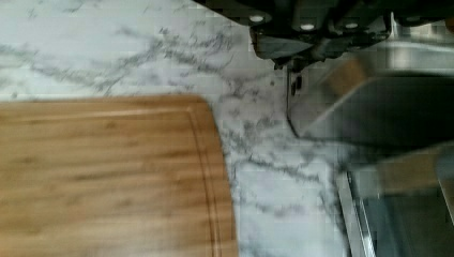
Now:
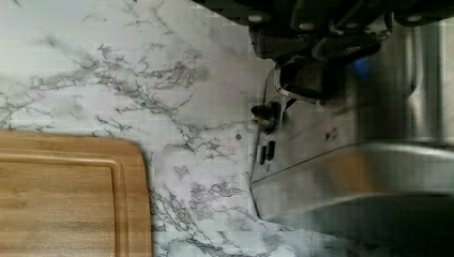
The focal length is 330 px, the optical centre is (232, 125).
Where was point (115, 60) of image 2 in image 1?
[173, 38]
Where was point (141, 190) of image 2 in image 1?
[211, 126]
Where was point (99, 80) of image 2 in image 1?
[165, 55]
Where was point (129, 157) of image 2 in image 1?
[198, 106]
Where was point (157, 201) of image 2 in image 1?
[222, 136]
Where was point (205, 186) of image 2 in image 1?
[253, 122]
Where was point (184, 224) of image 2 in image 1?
[243, 149]
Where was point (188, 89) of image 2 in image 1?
[229, 52]
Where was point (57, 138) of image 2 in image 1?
[148, 98]
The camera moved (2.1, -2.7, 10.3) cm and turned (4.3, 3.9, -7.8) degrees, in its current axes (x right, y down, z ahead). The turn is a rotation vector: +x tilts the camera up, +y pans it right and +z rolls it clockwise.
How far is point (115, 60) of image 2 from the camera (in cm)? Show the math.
Match in image 1: (173, 38)
Lens distortion: small
Corrected for the turn = (173, 38) rotated by (-4.3, -3.9, 7.8) degrees = (162, 54)
Shift in x = 162 - 115 = 47 px
Pixels from centre = 162 - 232 = -70 px
Depth = (focal length × move right - pixels from centre × move ahead) / shift = (330 × 2.1 - (-70) × 10.3) / 47 = (693 - (-721)) / 47 = 1414 / 47 = 30.1 cm
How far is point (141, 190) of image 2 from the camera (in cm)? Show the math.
Match in image 1: (211, 126)
Lens distortion: small
Corrected for the turn = (211, 126) rotated by (-4.3, -3.9, 7.8) degrees = (187, 146)
Shift in x = 187 - 141 = 46 px
Pixels from centre = 187 - 232 = -45 px
Depth = (focal length × move right - pixels from centre × move ahead) / shift = (330 × 2.1 - (-45) × 10.3) / 46 = (693 - (-463.5)) / 46 = 1156.5 / 46 = 25.1 cm
